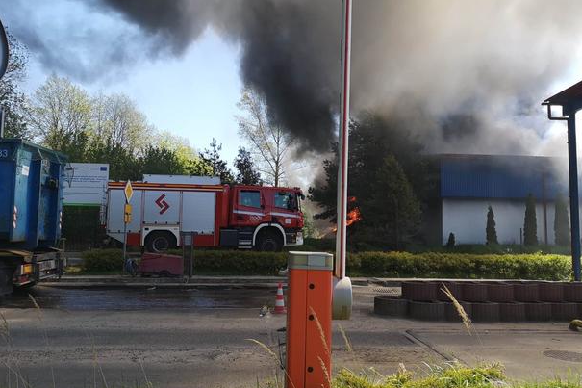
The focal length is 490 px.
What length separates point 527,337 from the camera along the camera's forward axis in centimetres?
616

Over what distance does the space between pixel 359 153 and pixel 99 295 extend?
17498 millimetres

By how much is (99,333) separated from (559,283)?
7.03m

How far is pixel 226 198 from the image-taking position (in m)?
17.4

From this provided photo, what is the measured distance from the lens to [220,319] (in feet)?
23.9

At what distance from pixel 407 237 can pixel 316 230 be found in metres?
9.92

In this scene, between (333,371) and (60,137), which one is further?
(60,137)

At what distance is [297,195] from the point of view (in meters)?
17.5

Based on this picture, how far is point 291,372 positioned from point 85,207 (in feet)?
70.6

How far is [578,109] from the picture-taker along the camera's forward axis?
34.6ft

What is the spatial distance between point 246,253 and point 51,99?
25.7 metres

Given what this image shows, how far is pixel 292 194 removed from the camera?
17456mm

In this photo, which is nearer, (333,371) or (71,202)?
(333,371)

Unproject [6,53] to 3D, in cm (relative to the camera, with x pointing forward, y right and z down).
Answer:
(250, -145, -71)

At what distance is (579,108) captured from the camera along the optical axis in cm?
1052

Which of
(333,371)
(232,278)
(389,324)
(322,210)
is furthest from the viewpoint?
(322,210)

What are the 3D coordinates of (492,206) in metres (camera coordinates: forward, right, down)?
(27.86, 11.66, 0.73)

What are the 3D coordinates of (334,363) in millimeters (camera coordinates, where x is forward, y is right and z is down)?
(4740, 425, 1658)

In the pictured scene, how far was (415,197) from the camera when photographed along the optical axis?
74.6 ft

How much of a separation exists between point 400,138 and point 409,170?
3.05 metres

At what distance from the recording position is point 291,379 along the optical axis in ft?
8.89

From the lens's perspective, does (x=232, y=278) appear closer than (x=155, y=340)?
No

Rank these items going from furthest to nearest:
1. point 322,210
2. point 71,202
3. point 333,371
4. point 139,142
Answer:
point 139,142
point 322,210
point 71,202
point 333,371
